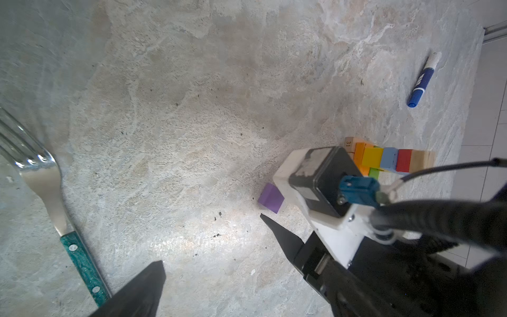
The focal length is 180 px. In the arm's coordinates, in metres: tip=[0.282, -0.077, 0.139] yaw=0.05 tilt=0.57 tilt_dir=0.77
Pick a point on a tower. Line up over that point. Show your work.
Tower: at (389, 162)
Where the gripper would land: (194, 203)
Gap right in the image ≈ 0.265 m
Gap up in the image ≈ 0.044 m
Image right, in the arm's axes = (cos(yaw), sin(yaw)) = (cos(0.05), sin(0.05)) = (0.999, 0.050)
Image up, in the arm's axes = (-sin(yaw), cos(yaw)) = (-0.050, 0.999)
Move = gap right * image right + gap up * image up = 0.265 * (0.999, 0.050) + 0.044 * (-0.050, 0.999) = (0.263, 0.057) m
New position = tip + move = (0.282, -0.077) + (0.263, 0.057) = (0.545, -0.020) m
Distance to move = sqrt(0.263^2 + 0.057^2) = 0.269 m
Already lined up (within 0.02 m)? 0.269 >= 0.02, so no
